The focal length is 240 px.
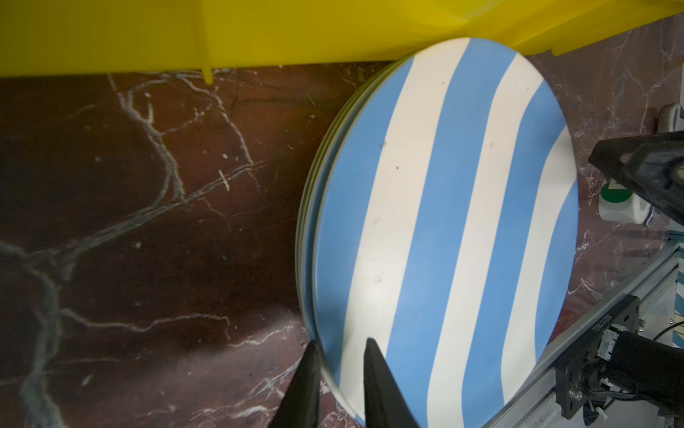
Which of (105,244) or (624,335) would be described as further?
(624,335)

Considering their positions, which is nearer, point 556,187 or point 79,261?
point 79,261

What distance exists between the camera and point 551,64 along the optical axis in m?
0.21

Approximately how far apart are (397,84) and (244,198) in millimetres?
84

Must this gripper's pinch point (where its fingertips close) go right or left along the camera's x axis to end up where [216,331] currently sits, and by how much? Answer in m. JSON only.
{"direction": "left", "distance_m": 0.060}

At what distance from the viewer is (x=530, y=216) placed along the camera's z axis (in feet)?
0.52

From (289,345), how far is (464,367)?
0.336 feet

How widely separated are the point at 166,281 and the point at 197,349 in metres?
0.03

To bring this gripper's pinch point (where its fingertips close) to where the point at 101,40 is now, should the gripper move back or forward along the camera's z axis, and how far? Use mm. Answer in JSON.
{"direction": "back", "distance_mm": 21}

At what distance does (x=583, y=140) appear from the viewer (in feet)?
0.82

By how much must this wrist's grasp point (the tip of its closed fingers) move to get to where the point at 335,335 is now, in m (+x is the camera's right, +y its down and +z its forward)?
(-0.002, -0.003, 0.006)

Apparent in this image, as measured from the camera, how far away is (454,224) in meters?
0.13

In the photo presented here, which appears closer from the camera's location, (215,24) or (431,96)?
(215,24)

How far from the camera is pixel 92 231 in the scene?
93 mm

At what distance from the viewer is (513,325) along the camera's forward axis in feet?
0.52

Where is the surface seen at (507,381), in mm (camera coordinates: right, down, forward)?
(109, 103, 156)

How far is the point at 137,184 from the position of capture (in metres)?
0.10

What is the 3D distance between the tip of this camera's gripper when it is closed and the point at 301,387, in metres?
0.03

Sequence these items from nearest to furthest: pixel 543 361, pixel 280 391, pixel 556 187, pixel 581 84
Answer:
pixel 280 391, pixel 556 187, pixel 581 84, pixel 543 361

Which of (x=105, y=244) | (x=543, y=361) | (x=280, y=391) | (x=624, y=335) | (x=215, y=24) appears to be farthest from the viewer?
(x=624, y=335)

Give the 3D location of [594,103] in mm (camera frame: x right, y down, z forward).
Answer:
(265, -107, 251)

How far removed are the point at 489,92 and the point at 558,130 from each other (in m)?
0.07

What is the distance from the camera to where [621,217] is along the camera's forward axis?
0.27 metres

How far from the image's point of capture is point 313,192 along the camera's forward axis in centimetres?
9.6

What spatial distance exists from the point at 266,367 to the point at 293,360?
0.048 ft

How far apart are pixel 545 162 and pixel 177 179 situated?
0.21 m

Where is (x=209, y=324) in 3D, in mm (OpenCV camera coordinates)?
(-63, 49, 113)
